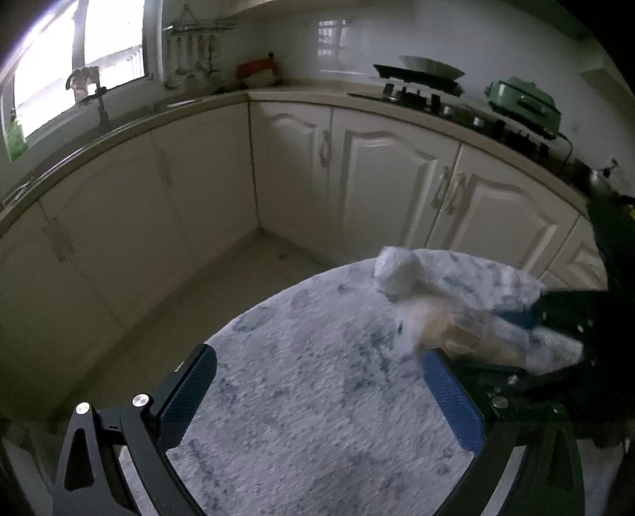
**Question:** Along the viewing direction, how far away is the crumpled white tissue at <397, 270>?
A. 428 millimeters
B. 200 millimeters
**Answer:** B. 200 millimeters

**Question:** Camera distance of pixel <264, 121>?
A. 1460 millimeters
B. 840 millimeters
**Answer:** B. 840 millimeters

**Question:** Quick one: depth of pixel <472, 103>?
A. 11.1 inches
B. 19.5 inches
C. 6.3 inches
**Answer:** B. 19.5 inches

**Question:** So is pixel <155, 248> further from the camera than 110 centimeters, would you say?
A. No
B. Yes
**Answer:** A. No

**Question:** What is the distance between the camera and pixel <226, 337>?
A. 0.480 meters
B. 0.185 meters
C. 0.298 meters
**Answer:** B. 0.185 meters

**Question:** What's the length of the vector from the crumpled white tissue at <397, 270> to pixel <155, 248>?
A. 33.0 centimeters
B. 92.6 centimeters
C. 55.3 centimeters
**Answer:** B. 92.6 centimeters

